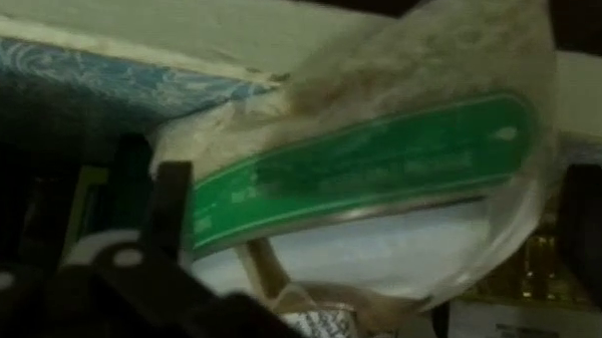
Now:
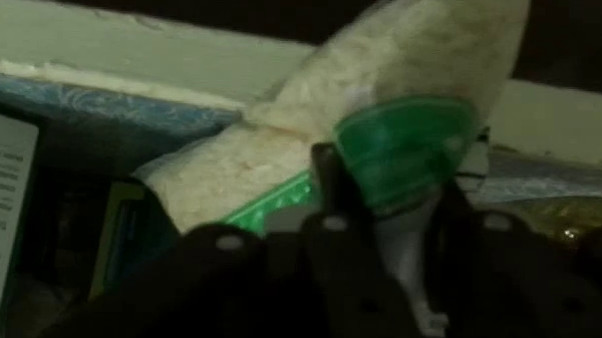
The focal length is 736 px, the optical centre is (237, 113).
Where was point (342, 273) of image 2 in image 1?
on the gripper
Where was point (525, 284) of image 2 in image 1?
on the gripper
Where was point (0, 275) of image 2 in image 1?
out of view
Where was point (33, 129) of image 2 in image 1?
out of view
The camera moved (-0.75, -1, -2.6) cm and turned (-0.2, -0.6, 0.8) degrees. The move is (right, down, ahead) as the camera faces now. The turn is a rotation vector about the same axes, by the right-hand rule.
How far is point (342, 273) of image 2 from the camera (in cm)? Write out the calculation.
In image 1: it moves with the camera, so can't triangulate
Estimated depth: about 10.6 cm
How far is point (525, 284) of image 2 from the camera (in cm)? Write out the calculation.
In image 1: it moves with the camera, so can't triangulate
Estimated depth: about 10.2 cm
